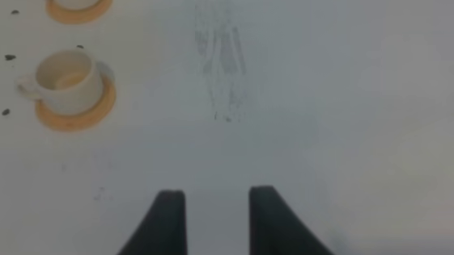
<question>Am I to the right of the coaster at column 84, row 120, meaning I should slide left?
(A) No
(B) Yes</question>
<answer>B</answer>
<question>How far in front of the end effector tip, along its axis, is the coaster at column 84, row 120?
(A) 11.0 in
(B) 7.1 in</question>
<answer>A</answer>
